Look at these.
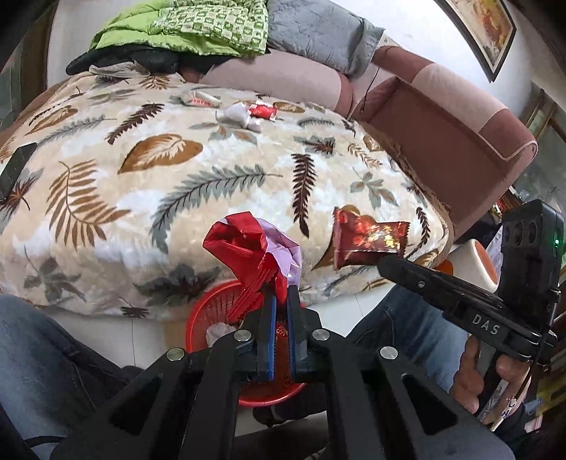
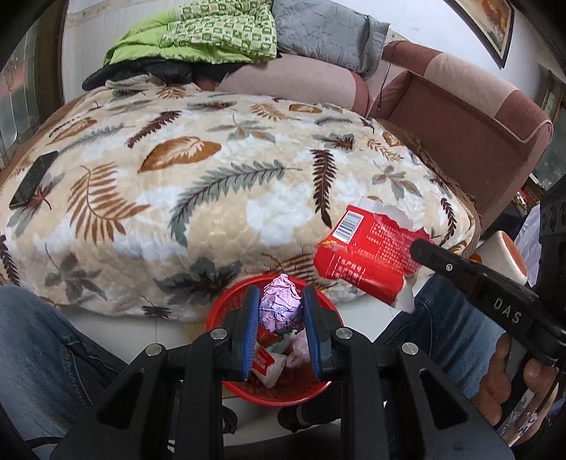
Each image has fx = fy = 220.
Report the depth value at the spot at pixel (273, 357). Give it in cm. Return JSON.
{"value_cm": 35}
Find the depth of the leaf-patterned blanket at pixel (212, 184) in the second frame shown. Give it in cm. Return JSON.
{"value_cm": 31}
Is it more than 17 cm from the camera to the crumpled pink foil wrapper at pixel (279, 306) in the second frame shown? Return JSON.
{"value": false}
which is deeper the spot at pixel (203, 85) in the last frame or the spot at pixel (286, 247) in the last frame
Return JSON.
{"value": "spot at pixel (203, 85) in the last frame"}
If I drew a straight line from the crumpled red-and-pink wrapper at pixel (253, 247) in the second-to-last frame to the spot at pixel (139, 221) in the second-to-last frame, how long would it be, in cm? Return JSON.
{"value_cm": 21}
